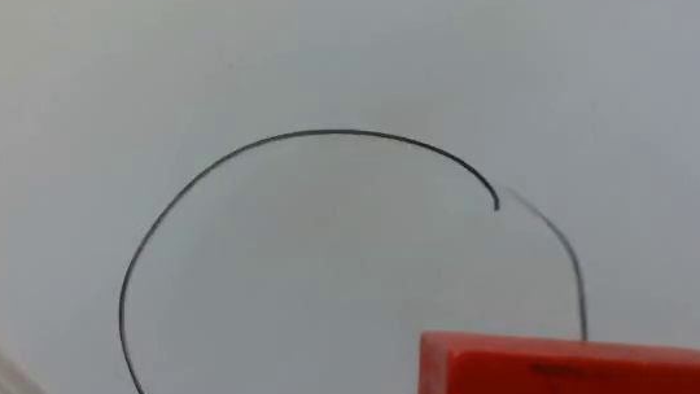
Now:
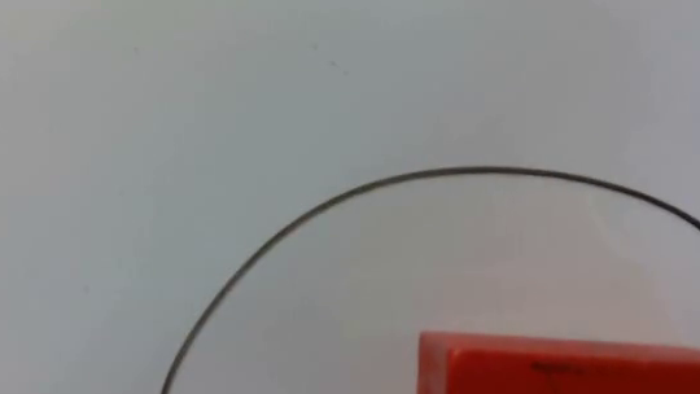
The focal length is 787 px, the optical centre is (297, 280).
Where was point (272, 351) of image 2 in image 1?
[198, 266]
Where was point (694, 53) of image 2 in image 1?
[448, 82]
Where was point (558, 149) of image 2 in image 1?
[369, 140]
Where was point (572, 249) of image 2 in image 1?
[378, 199]
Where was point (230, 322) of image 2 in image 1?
[172, 249]
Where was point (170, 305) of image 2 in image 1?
[134, 239]
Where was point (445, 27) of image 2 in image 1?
[301, 68]
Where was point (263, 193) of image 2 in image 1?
[192, 169]
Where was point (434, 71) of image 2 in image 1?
[295, 94]
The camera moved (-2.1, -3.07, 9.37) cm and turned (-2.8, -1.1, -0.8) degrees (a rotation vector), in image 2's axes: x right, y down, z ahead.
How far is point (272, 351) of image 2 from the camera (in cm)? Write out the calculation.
Same point in image 1: (198, 266)
Lens distortion: small
Corrected for the turn = (198, 266) rotated by (2.8, 1.1, 0.8) degrees = (214, 226)
Disparity in y = 226 − 351 = -125 px
Pixels from centre = 226 − 280 = -54 px
Depth = (focal length × move down − pixels from centre × move ahead) ÷ disparity = (787 × (-3.07) − (-54) × 9.37) ÷ (-125) = (-2416.09 − (-505.98)) ÷ (-125) = -1910.11 ÷ (-125) = 15.3 cm
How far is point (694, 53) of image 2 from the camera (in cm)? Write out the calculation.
Same point in image 1: (448, 82)
Lens distortion: small
Corrected for the turn = (448, 82) rotated by (2.8, 1.1, 0.8) degrees = (469, 42)
Disparity in x = 469 − 694 = -225 px
Pixels from centre = 469 − 297 = 172 px
Depth = (focal length × move right − pixels from centre × move ahead) ÷ disparity = (787 × (-2.1) − 172 × 9.37) ÷ (-225) = (-1652.7 − 1611.64) ÷ (-225) = -3264.34 ÷ (-225) = 14.5 cm
